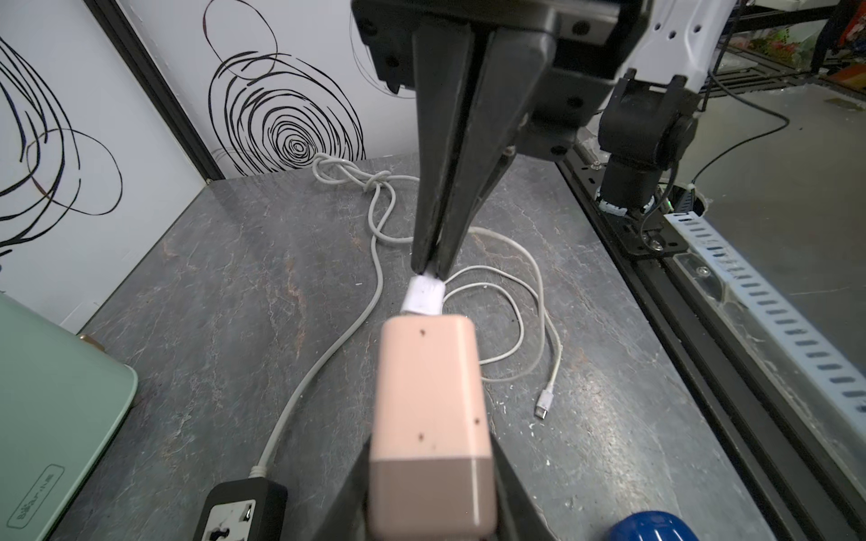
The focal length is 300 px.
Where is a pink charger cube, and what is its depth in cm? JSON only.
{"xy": [429, 398], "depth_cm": 7.0}
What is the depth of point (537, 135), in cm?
14.4
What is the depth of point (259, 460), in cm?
25.9
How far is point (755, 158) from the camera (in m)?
0.459
